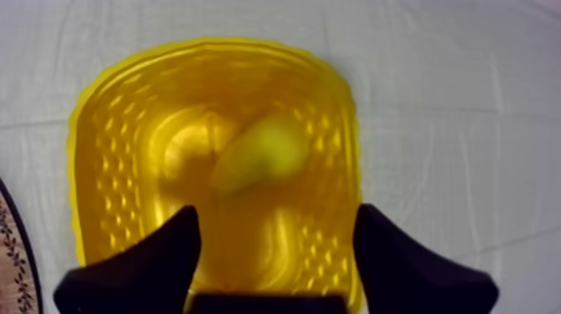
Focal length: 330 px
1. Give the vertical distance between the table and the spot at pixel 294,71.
around 9.1cm
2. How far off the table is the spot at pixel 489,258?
around 0.0cm
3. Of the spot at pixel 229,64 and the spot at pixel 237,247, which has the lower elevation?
the spot at pixel 237,247
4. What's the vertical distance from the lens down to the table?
around 28.8cm
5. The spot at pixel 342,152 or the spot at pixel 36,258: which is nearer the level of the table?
the spot at pixel 36,258
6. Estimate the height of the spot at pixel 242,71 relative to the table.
around 7.7cm
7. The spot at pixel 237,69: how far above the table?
around 8.0cm
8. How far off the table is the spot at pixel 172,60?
around 9.7cm
